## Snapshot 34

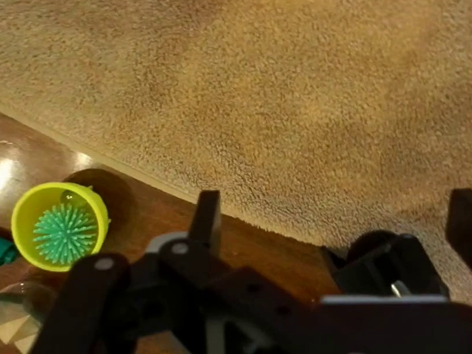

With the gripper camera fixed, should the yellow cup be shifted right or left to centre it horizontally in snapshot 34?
right

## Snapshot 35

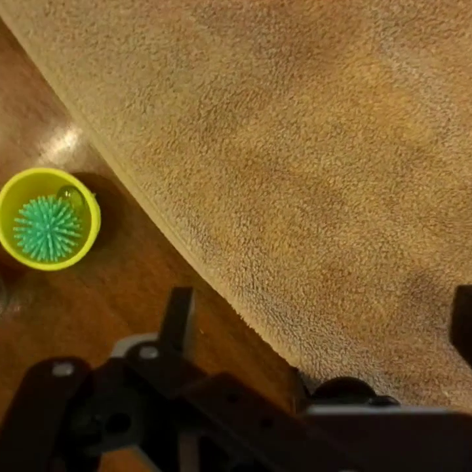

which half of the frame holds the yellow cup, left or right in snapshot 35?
left

